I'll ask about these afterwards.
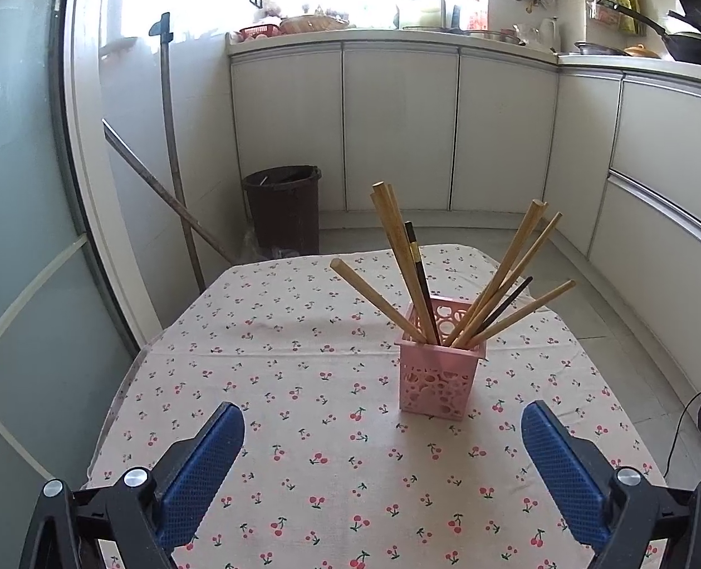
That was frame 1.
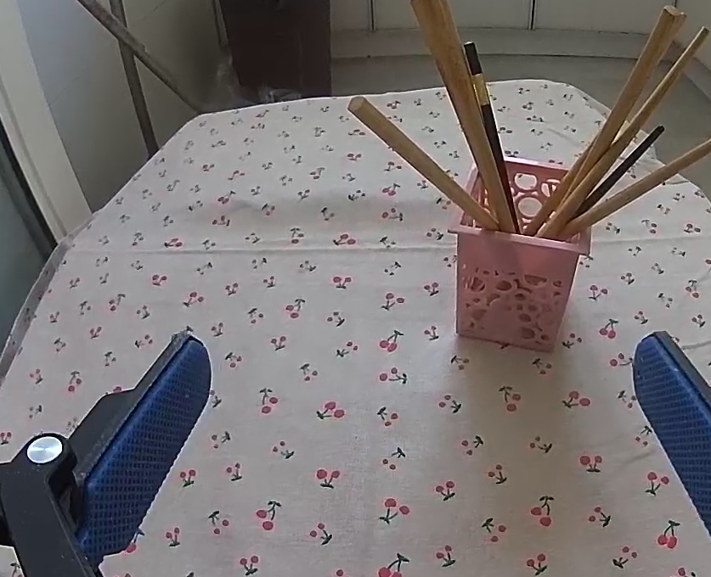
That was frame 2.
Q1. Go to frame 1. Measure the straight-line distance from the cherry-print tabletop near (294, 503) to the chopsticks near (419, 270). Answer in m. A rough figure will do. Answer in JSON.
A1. {"value_m": 0.24}

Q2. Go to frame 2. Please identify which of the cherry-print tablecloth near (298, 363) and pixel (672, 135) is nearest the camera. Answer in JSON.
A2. {"value": "cherry-print tablecloth near (298, 363)"}

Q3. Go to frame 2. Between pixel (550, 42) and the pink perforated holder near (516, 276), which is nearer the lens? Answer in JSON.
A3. {"value": "pink perforated holder near (516, 276)"}

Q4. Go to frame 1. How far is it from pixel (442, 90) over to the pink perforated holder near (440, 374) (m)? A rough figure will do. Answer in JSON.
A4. {"value_m": 1.10}

